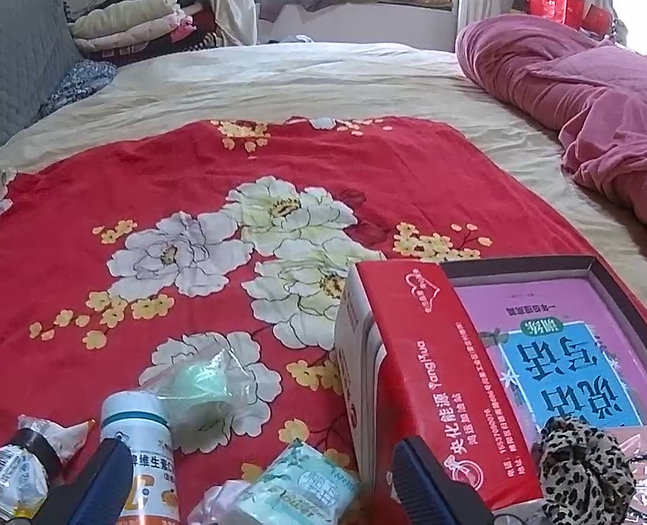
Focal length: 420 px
(1) Which is nearer to us in this shot, the spot at (444, 243) or the spot at (394, 14)?
Solution: spot at (444, 243)
(2) Based on this photo, what's the distance between the spot at (394, 14) and the spot at (444, 243)? I need it in centimetres. Digits only.
Solution: 280.2
(3) What's the straight distance from the spot at (179, 124) over to the spot at (50, 248)? I need it in centimetres. Digits only.
Solution: 42.9
